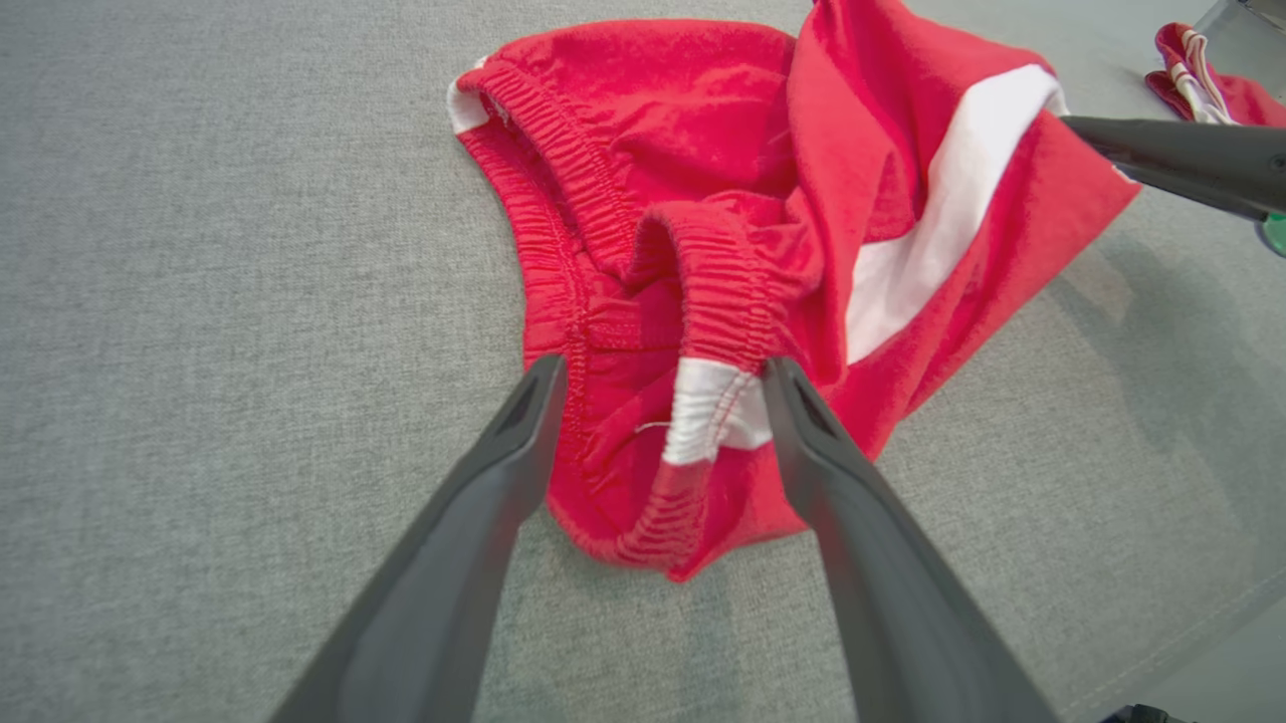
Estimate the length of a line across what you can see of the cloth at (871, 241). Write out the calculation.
True size ~ 18.4 cm
Opposite edges: (525, 329), (1127, 177)
Apparent size = sqrt((1127 - 525)**2 + (329 - 177)**2) = 621 px
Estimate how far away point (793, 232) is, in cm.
11.4
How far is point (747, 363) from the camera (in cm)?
10.1
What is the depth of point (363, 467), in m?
0.13
